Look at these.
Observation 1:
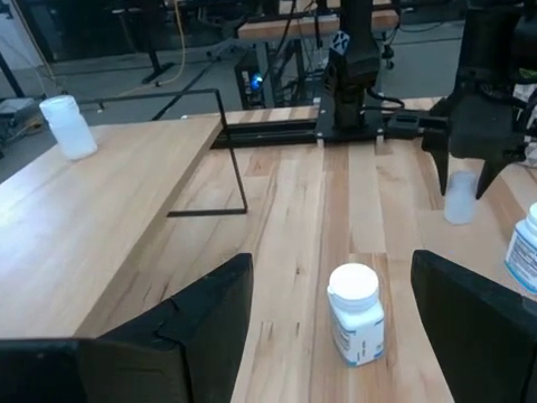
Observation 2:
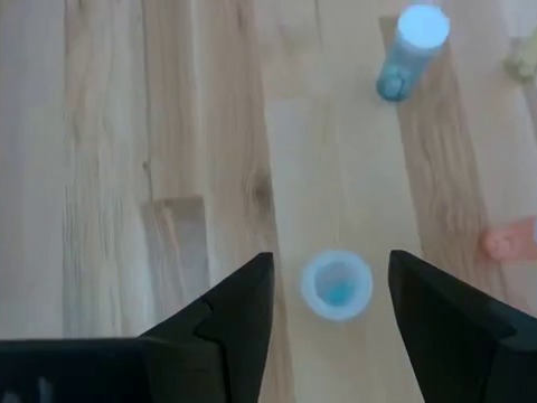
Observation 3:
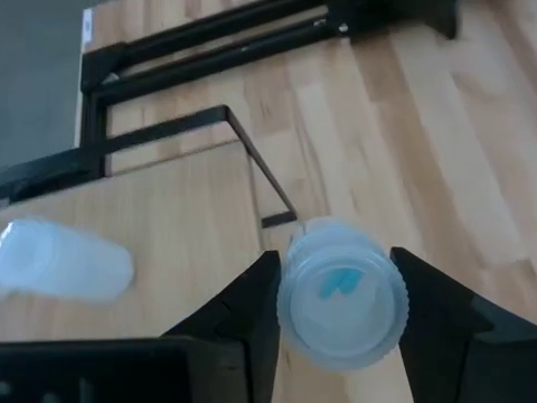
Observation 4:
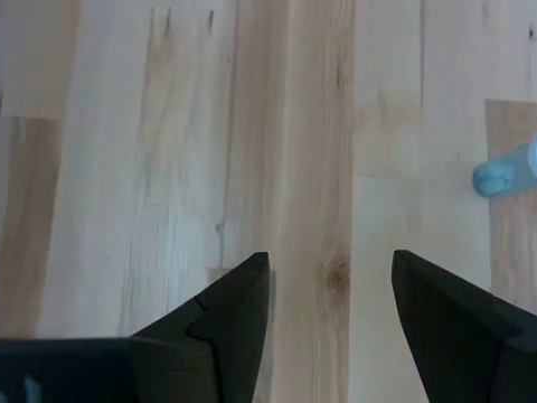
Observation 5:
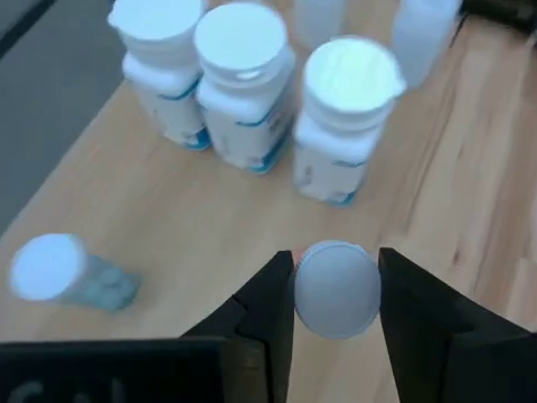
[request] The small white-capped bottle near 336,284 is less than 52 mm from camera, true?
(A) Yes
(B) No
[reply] (B)
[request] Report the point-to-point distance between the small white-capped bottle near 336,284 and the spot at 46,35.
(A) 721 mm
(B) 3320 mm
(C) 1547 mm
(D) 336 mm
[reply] (C)
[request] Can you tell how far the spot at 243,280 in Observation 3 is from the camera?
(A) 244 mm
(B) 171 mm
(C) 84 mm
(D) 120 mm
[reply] (C)
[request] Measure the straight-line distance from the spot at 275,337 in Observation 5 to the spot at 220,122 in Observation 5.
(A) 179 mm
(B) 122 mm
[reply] (B)
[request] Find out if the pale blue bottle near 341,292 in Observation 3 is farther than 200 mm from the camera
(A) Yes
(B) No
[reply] (B)
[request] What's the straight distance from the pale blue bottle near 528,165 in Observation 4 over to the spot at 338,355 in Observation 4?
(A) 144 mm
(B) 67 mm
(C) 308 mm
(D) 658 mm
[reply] (A)
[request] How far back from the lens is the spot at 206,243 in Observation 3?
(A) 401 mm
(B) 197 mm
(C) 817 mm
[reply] (B)
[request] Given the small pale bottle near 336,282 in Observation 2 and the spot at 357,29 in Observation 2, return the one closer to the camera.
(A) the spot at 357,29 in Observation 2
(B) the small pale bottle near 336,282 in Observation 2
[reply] (B)
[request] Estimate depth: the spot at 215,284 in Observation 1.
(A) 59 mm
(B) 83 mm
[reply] (B)
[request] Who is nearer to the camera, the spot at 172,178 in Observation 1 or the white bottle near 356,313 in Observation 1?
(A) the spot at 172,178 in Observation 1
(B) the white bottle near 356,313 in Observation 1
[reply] (B)
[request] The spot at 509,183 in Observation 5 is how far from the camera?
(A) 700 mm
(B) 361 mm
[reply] (B)
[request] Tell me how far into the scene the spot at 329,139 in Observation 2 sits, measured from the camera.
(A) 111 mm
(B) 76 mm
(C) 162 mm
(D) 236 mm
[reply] (D)
